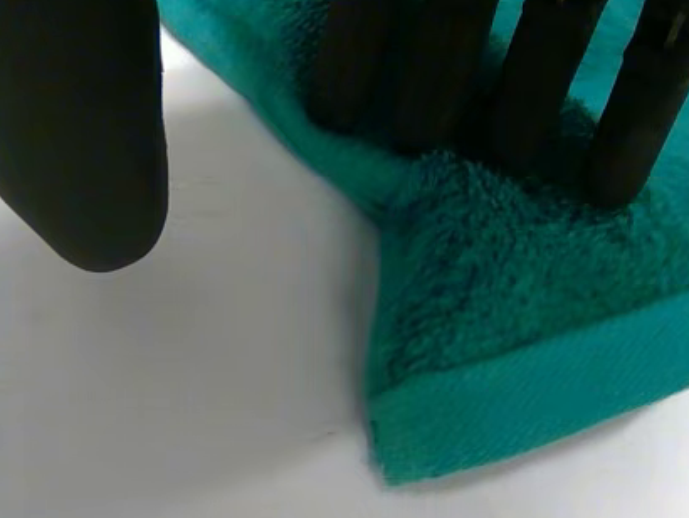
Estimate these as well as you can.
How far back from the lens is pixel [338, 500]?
Approx. 11.8 centimetres
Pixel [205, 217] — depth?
Approx. 13.5 centimetres
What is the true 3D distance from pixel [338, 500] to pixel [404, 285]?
Approx. 4.6 centimetres
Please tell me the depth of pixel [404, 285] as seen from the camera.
Approx. 14.0 centimetres
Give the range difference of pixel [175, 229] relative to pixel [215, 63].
Approx. -2.7 centimetres
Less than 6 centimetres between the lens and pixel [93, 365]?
No
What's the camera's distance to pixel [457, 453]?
Approx. 13.0 centimetres
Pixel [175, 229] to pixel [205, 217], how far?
Approx. 0.7 centimetres
